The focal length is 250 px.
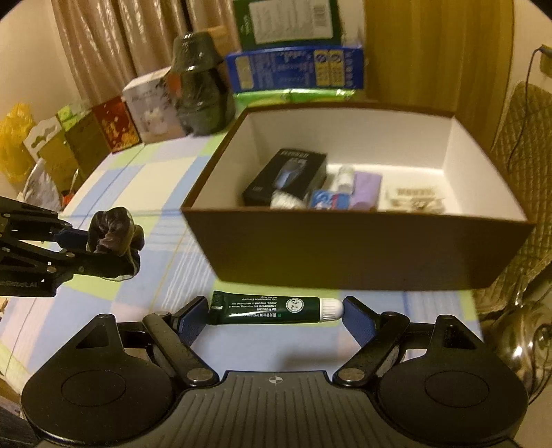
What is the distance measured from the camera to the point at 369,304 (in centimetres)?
25.9

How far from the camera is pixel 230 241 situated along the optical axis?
0.241 meters

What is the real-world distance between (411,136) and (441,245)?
0.244 meters

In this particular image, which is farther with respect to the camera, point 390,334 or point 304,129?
point 304,129

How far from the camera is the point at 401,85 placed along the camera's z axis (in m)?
0.571

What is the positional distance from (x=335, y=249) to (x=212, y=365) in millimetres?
169

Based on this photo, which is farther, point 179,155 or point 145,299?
point 179,155

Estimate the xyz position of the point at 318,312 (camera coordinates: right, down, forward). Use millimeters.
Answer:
(23, 39, 133)

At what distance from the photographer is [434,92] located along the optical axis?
1.836 ft

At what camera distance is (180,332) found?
9.9 cm

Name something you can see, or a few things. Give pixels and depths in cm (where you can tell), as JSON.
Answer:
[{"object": "metal kettle", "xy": [521, 338]}, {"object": "white cap", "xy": [331, 309], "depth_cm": 13.3}, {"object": "dark wrapped pot", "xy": [200, 86], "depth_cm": 48.9}, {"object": "box", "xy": [362, 255], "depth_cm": 22.4}, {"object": "white carton", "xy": [148, 103], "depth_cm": 52.8}]

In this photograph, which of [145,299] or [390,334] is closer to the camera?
[390,334]

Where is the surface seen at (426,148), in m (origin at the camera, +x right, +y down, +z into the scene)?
(0.254, -0.152, 0.360)

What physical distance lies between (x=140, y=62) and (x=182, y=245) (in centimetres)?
157.4

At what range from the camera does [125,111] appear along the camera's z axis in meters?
0.545

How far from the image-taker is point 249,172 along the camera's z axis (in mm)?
396

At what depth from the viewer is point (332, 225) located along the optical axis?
203mm

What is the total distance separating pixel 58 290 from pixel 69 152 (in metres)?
1.009
